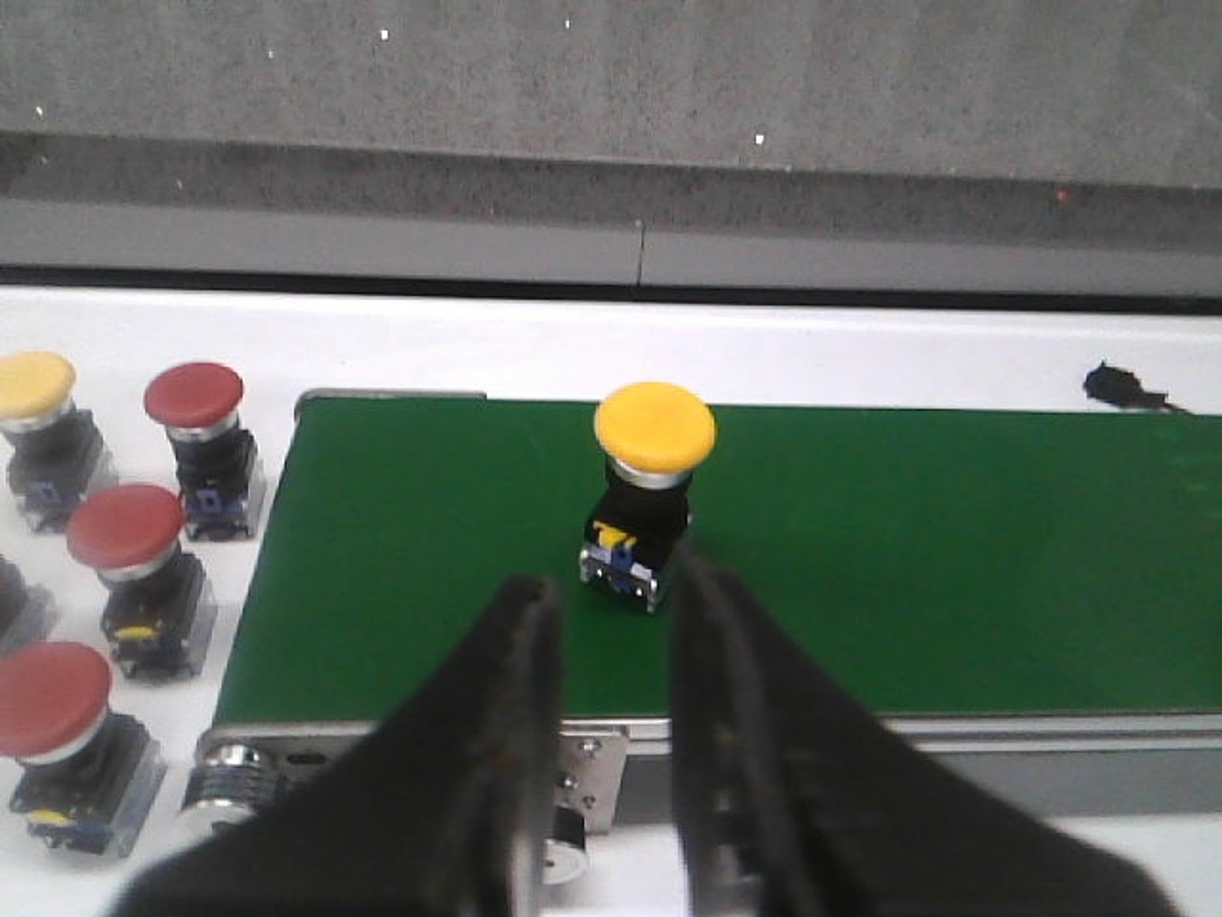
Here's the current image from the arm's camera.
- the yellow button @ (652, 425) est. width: 3.9 centimeters
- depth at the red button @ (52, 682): 29.3 centimeters
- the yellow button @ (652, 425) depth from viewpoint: 30.1 centimeters
